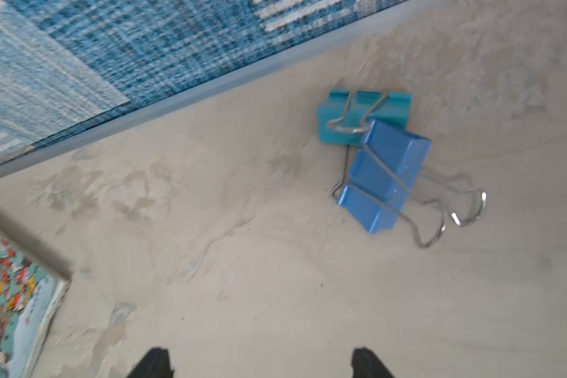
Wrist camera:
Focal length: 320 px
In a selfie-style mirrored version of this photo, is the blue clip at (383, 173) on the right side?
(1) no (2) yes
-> 1
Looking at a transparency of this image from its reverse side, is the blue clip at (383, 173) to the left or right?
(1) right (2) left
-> 2
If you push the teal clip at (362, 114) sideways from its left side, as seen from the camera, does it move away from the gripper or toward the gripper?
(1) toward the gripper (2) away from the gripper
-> 2
